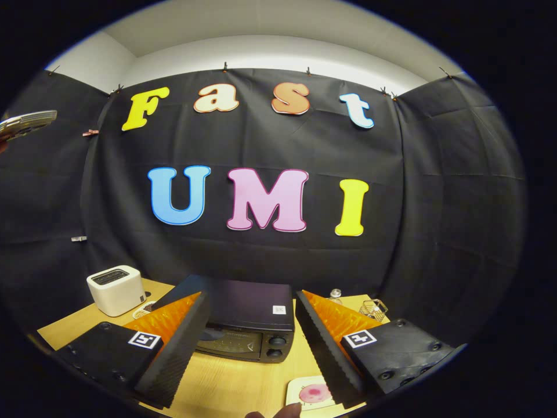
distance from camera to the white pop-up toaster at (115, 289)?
In camera coordinates, the white pop-up toaster at (115, 289) has a depth of 14.7 inches.

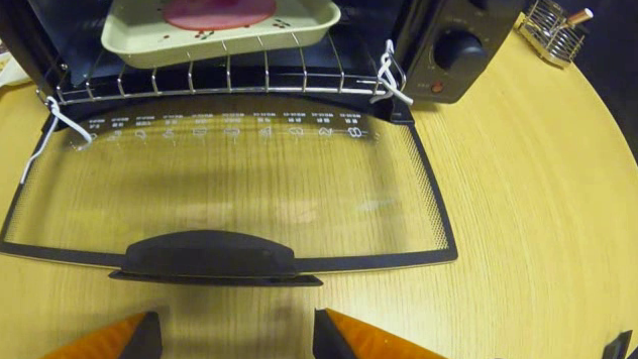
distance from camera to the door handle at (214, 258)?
In camera coordinates, the door handle at (214, 258) has a depth of 7.1 inches.

